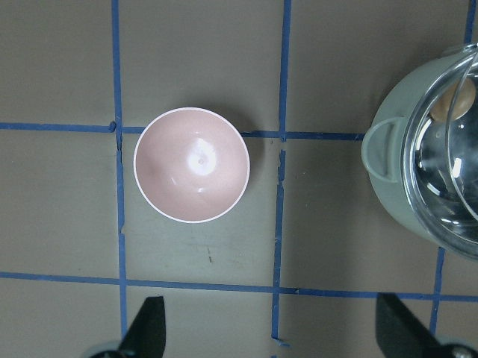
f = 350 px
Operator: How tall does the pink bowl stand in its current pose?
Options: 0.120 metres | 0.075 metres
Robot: 0.075 metres
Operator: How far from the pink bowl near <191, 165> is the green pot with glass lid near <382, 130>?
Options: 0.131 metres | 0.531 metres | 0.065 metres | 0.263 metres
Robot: 0.263 metres
